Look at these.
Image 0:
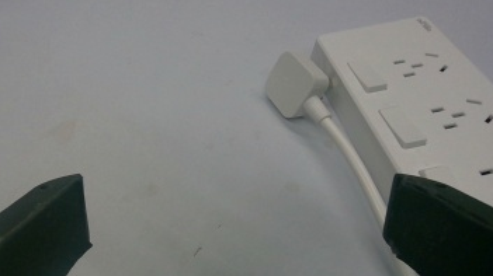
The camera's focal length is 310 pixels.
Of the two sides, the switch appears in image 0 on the right.
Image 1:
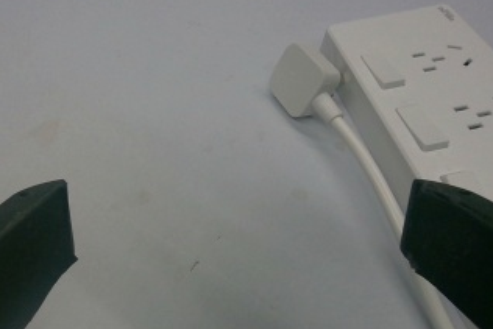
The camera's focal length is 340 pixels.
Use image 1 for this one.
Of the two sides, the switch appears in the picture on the right.
